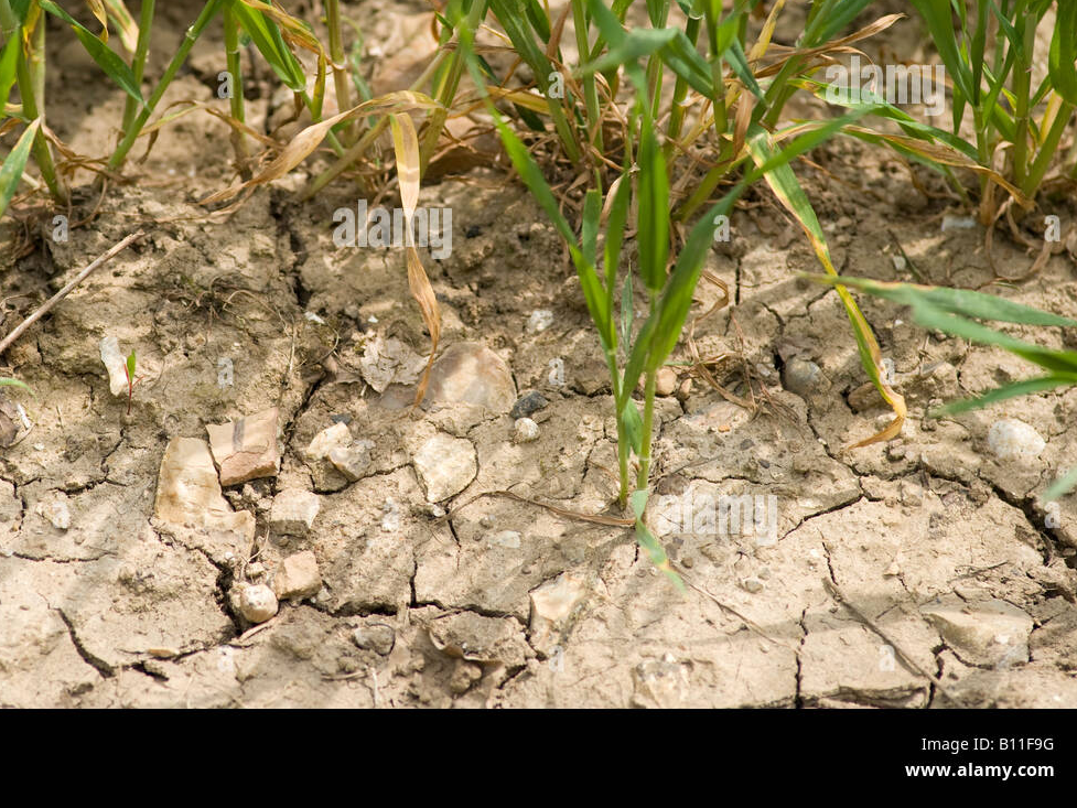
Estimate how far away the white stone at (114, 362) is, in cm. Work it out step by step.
Endpoints: (107, 335), (124, 394)
Real size ≈ 2.6 cm
Size in the image = √((124 − 107)² + (394 − 335)²) = 61 px
Focal length ≈ 2640 px
Distance = focal length × real size / size in the image = 2640 × 2.6 / 61 = 112.5 cm
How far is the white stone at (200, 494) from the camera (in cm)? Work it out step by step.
Endpoints: (168, 443), (244, 562)
Real size ≈ 5.9 cm
Size in the image = √((244 − 168)² + (562 − 443)²) = 141 px
Distance = focal length × real size / size in the image = 2640 × 5.9 / 141 = 110.5 cm
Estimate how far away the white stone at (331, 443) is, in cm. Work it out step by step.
Endpoints: (305, 455), (349, 428)
Real size ≈ 2.2 cm
Size in the image = √((349 − 305)² + (455 − 428)²) = 52 px
Distance = focal length × real size / size in the image = 2640 × 2.2 / 52 = 111.7 cm
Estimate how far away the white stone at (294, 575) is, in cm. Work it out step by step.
Endpoints: (273, 579), (321, 579)
Real size ≈ 2.0 cm
Size in the image = 321 − 273 = 48 px
Distance = focal length × real size / size in the image = 2640 × 2.0 / 48 = 110.0 cm
